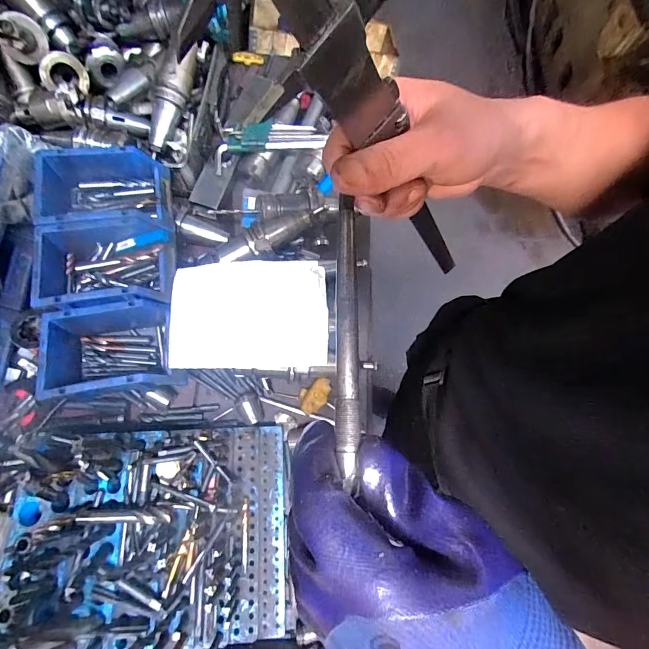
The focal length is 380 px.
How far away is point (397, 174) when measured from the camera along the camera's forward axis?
201 mm

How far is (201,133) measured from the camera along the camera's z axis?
573 mm

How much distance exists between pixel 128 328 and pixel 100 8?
508 mm

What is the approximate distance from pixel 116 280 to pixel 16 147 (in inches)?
9.23

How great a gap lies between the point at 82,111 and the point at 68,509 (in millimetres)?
536

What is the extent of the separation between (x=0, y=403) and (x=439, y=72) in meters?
2.059

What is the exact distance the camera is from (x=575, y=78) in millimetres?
1297

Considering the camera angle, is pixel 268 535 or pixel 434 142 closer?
pixel 434 142

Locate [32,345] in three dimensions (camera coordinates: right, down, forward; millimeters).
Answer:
(-390, 28, 507)

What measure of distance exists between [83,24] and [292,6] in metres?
0.702

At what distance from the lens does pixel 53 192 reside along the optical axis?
508 mm

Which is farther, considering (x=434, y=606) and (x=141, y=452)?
(x=141, y=452)

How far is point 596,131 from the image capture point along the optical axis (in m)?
0.277

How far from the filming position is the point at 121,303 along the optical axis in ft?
1.513

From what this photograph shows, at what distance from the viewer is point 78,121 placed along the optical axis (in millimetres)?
541

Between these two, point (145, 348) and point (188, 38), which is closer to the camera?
point (188, 38)

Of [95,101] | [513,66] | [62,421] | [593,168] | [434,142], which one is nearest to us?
[434,142]

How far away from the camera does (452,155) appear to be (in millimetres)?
202

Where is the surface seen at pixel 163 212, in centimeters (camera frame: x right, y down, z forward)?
(-21.9, -15.2, 51.5)

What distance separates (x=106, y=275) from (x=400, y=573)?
49.0cm

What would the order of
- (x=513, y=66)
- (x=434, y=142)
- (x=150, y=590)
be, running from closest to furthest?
(x=434, y=142)
(x=150, y=590)
(x=513, y=66)

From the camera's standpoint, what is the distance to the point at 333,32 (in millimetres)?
148

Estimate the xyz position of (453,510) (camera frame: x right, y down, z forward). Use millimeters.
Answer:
(56, 81, 166)
